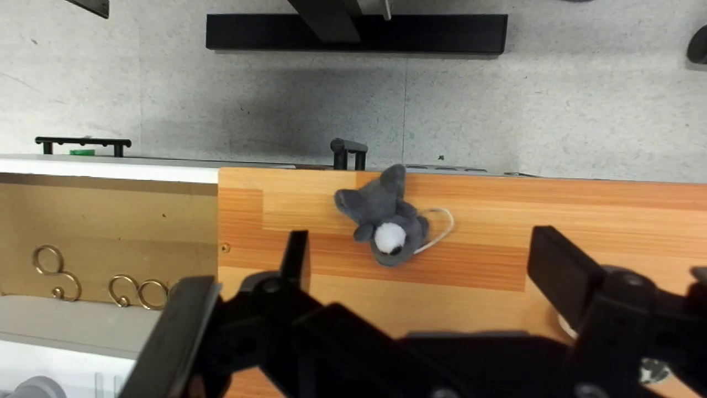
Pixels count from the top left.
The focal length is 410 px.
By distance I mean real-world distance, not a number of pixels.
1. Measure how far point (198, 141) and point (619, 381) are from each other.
99.3 cm
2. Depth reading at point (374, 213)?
25.7 cm
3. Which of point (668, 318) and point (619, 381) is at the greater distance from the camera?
Point (668, 318)
